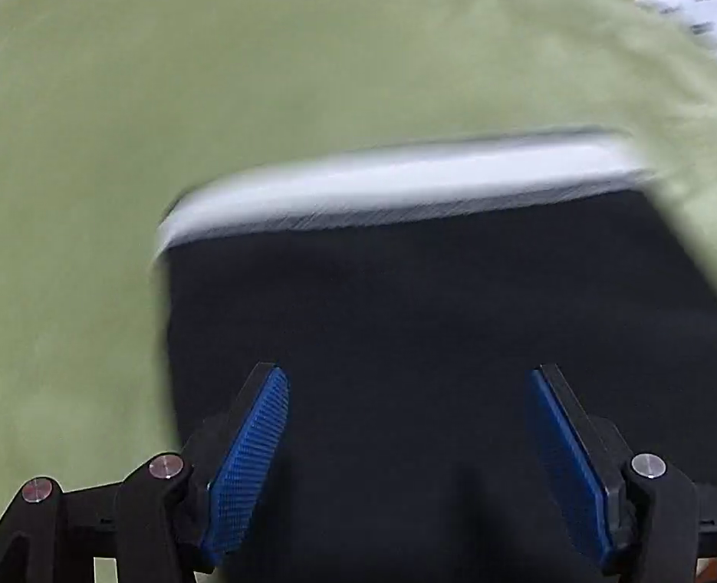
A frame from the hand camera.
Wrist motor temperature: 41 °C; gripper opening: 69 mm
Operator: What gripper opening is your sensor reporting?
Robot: 69 mm
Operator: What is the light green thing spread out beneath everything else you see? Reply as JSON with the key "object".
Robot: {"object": "cloth covering, such as a bedspread"}
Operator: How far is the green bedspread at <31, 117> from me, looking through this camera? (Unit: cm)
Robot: 35.3 cm.
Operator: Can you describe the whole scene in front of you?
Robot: A piece of black fabric with a blurred white band along its far edge lies on a light green cloth surface. My two gripper fingers, with blue ridged pads, are open over the fabric. A bit of something white with dark marks shows in the top right corner.
